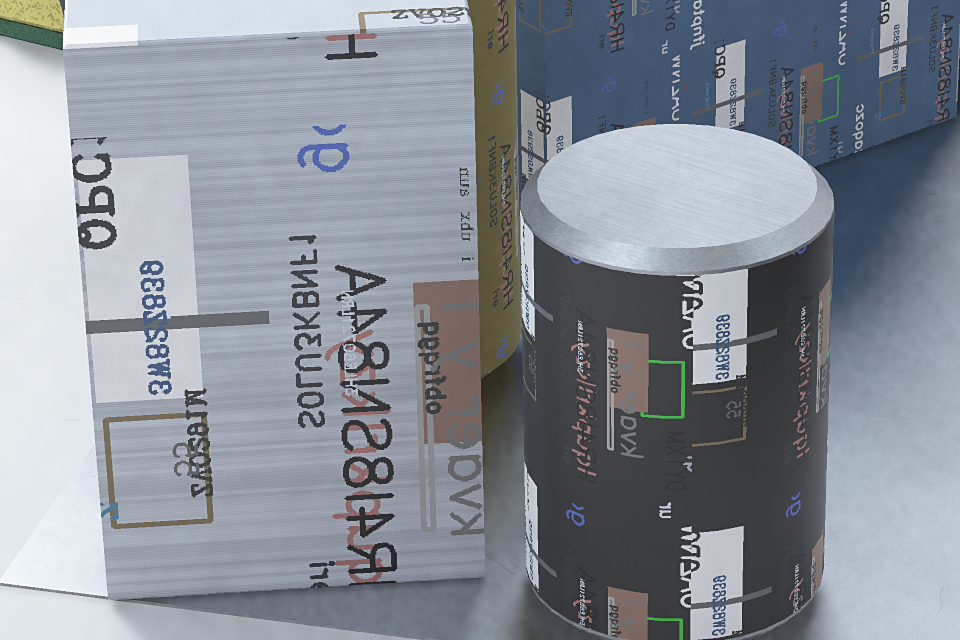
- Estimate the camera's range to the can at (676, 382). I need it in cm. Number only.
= 83.7
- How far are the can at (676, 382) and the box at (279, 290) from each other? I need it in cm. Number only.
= 10.0
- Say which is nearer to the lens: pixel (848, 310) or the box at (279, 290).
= box at (279, 290)
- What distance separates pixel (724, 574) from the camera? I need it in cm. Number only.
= 86.3
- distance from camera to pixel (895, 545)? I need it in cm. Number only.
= 91.7
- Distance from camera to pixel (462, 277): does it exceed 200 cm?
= No
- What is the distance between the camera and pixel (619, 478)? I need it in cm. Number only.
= 85.2
